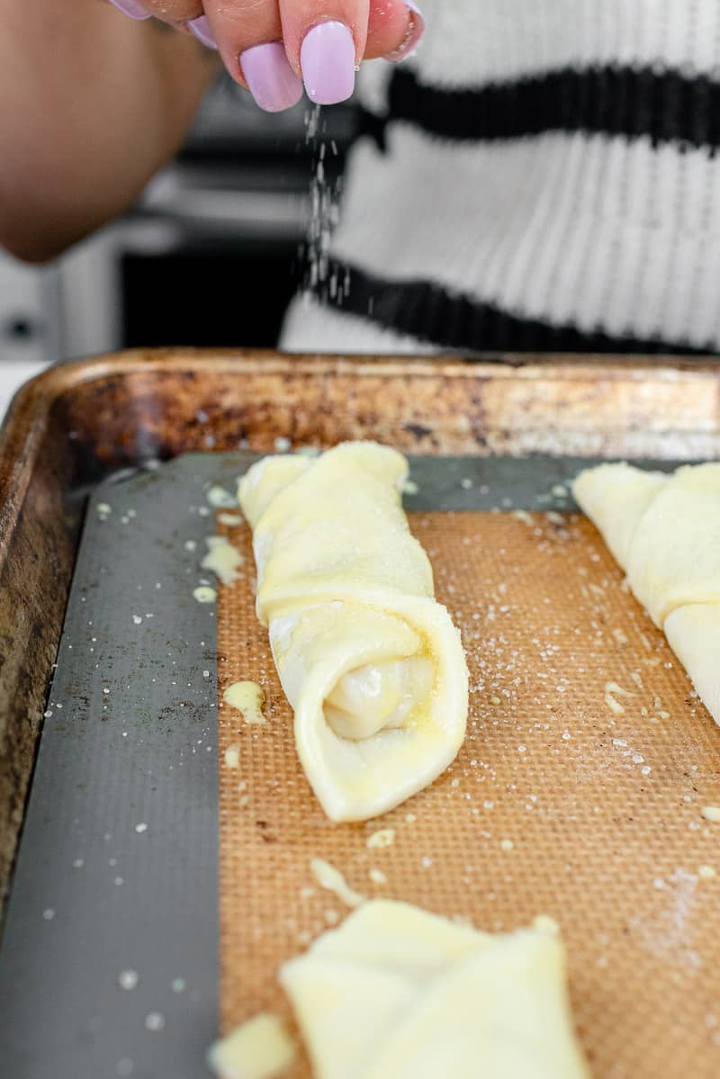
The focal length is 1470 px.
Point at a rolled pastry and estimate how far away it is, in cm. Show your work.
Pixel: (355, 627)
Edge pixels: (313, 459), (394, 805)
Size in pixels = √((394 - 313)² + (805 - 459)²) = 355 px
Physical size ≈ 8.0 cm
Distance from the camera = focal length · physical size / size in pixels = 1470 · 8.0 / 355 = 33.1 cm
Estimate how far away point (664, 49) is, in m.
0.409
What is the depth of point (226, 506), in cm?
39.0
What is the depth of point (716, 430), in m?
0.419
